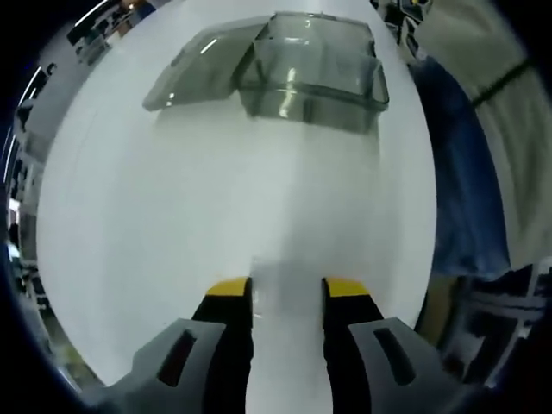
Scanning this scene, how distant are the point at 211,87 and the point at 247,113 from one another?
0.044 m

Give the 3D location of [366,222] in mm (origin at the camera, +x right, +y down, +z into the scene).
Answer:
(65, 17, 133)

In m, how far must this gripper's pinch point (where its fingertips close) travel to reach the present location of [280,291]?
0.017

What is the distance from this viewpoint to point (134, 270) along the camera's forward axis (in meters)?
0.131

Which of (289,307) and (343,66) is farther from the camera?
(343,66)

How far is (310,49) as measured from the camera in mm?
175

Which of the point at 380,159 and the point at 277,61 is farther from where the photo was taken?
the point at 277,61

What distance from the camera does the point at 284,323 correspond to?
12.0cm

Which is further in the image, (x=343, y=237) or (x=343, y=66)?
(x=343, y=66)

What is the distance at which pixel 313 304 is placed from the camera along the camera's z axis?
0.123 m

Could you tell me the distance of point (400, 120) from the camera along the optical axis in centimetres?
15.1

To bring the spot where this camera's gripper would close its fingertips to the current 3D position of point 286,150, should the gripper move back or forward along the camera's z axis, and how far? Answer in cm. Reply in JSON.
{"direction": "forward", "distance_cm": 2.3}

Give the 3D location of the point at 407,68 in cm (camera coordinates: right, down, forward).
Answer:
(18.5, -19.7, 17.0)

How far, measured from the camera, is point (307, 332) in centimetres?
11.8

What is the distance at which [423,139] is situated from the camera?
5.76 inches

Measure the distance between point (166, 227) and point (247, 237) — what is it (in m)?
0.079

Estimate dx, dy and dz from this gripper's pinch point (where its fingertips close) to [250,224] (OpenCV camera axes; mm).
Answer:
(-23, -32, 12)

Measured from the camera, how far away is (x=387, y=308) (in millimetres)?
118

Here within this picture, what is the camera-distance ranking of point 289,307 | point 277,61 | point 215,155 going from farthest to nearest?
point 277,61 → point 215,155 → point 289,307

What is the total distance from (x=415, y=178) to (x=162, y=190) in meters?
0.238

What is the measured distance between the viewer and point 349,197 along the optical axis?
0.138 metres

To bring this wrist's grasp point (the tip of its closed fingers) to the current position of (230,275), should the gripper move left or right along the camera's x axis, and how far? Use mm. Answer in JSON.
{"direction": "left", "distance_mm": 39}

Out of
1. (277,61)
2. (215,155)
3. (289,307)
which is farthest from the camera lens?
(277,61)

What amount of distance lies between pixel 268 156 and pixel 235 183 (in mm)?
34

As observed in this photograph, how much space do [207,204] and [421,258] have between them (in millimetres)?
193

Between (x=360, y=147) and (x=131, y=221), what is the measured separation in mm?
237

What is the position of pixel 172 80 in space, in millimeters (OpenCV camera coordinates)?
(-135, -145, 154)
